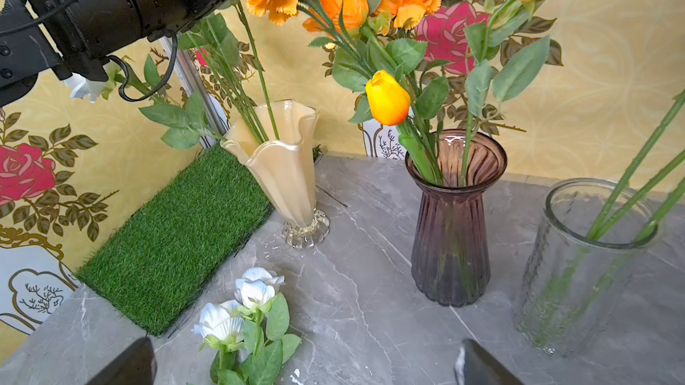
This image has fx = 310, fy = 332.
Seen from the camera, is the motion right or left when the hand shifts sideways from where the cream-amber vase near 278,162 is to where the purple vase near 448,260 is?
right
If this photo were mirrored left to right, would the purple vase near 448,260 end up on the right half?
no
